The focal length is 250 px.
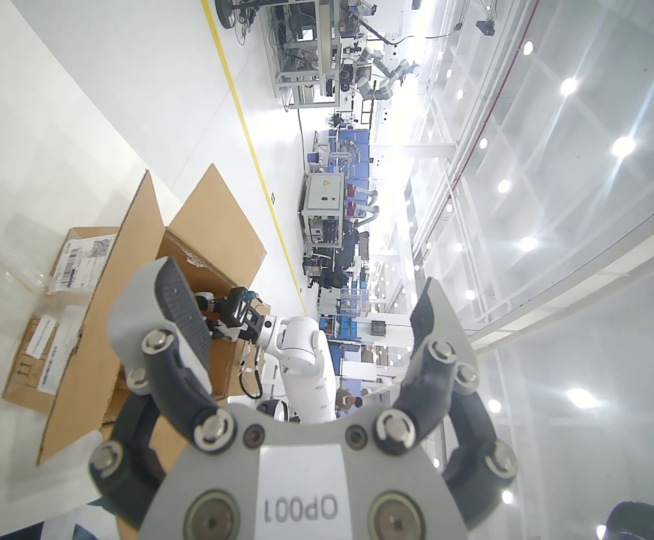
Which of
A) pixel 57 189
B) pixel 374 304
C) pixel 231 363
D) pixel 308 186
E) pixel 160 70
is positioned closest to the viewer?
pixel 57 189

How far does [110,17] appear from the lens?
2.909 ft

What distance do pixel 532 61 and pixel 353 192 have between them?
3556mm

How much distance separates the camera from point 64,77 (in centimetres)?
30.6

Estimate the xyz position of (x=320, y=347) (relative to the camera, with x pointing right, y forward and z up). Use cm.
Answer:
(2.0, 50.2, -16.8)

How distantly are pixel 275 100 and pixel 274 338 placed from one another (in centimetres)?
345.9

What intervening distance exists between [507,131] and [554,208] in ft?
5.932

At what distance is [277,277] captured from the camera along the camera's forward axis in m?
3.545

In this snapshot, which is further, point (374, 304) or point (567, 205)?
point (374, 304)

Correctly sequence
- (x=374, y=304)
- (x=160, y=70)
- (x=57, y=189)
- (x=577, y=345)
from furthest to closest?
(x=374, y=304) > (x=577, y=345) > (x=160, y=70) > (x=57, y=189)

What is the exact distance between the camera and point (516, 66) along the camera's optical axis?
3705 millimetres

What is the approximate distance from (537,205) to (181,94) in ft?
15.268

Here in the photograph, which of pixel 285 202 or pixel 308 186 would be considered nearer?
pixel 285 202

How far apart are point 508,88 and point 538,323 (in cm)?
401.4

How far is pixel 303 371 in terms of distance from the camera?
49.4cm

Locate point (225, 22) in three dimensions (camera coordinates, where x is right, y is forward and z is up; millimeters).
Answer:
(-645, 1717, 1829)

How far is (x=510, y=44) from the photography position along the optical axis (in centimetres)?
354.9

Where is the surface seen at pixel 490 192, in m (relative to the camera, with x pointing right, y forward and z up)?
(3.536, 4.675, 1.443)

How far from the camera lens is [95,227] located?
1.226 ft

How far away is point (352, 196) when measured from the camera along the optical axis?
5475 mm

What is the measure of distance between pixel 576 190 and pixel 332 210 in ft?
11.783

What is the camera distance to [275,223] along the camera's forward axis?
11.069 feet

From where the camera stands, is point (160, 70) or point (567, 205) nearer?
point (160, 70)
